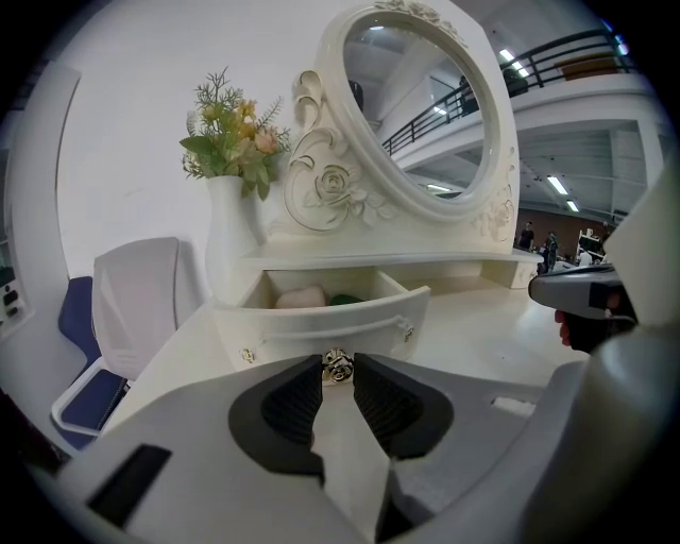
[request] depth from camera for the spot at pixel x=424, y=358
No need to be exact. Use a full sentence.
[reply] Seen from the camera, the spot at pixel x=424, y=358 lies at a depth of 15 cm.
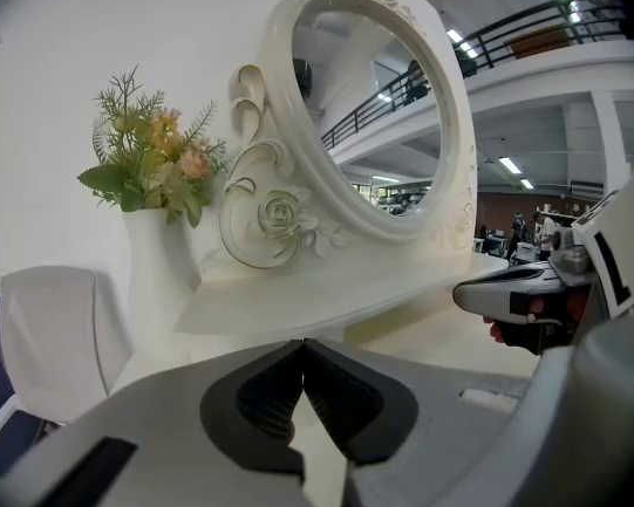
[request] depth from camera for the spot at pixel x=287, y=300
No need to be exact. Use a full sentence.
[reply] Seen from the camera, the spot at pixel x=287, y=300 lies at a depth of 20 cm.
